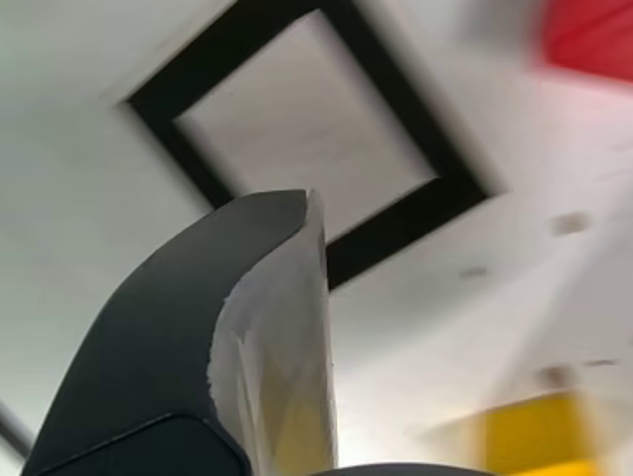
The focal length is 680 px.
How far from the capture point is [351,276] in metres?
0.264

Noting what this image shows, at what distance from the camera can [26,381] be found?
1.078 feet

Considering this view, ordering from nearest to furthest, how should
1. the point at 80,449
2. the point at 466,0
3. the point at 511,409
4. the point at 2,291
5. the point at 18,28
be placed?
the point at 80,449 → the point at 466,0 → the point at 18,28 → the point at 511,409 → the point at 2,291

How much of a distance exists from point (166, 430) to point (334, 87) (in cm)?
18.0

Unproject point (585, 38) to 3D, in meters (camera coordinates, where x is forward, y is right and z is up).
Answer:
(0.172, 0.068, 0.050)

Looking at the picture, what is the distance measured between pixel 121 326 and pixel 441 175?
0.171m

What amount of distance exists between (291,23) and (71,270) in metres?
0.146

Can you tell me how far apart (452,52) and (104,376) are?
0.576 feet

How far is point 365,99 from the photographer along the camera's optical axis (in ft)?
0.768

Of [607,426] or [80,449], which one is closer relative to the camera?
[80,449]

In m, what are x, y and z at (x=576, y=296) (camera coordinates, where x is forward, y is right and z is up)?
(0.247, 0.096, -0.022)

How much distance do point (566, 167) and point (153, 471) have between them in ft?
0.643

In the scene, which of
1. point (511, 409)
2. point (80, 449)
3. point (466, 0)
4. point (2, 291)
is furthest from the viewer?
point (2, 291)

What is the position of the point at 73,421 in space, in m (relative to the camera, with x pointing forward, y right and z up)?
(0.074, -0.027, -0.020)

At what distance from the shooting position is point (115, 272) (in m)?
0.289

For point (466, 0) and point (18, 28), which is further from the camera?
point (18, 28)

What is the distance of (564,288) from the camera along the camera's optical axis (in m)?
0.246

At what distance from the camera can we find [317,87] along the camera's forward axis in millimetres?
236

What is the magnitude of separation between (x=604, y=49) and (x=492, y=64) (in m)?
0.051

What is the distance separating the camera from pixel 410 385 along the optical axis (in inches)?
10.99

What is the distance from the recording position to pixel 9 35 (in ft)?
0.832

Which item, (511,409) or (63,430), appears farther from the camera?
(511,409)

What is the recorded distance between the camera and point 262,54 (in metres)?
0.235
